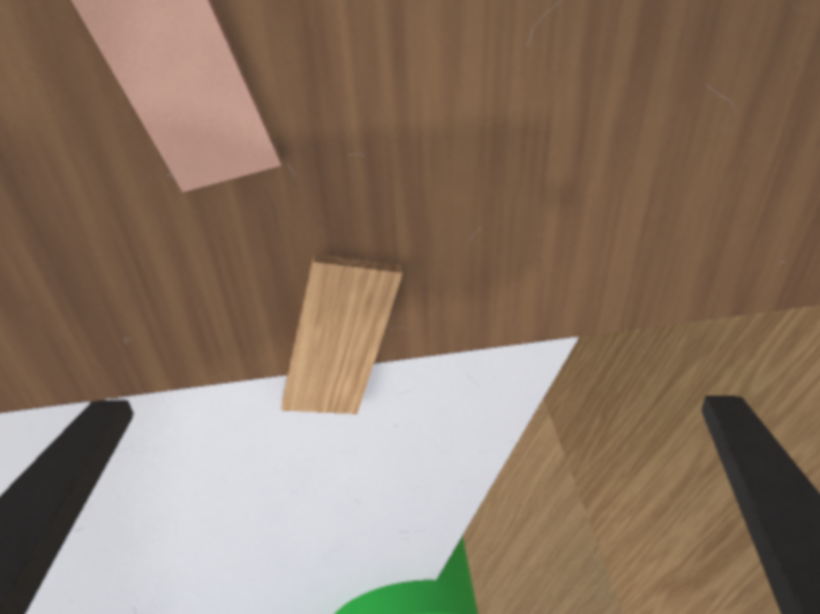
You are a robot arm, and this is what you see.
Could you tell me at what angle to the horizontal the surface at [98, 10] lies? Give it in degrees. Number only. 0
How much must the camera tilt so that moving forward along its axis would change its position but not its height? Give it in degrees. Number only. 48
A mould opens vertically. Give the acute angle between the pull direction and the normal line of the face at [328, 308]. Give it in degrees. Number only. 0
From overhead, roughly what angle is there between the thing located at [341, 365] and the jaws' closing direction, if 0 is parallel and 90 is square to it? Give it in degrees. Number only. 72
